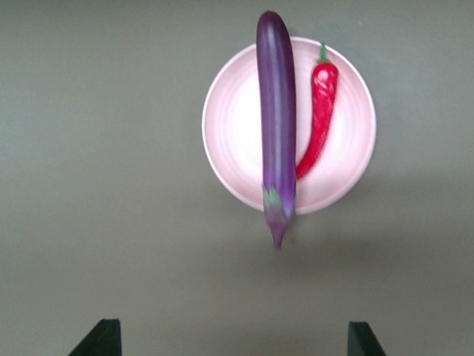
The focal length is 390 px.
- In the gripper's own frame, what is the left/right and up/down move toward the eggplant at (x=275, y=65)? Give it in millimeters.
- right: 25 mm; up: 160 mm
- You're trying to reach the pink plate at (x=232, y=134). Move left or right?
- left
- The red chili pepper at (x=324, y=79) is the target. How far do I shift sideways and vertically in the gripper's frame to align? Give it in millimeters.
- right: 79 mm; up: 153 mm
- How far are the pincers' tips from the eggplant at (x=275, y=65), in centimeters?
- 29 cm
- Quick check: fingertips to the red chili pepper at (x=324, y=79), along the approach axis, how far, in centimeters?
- 27 cm
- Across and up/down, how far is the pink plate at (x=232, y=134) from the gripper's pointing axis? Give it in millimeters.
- left: 24 mm; up: 94 mm
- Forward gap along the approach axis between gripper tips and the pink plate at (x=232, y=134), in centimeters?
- 31 cm
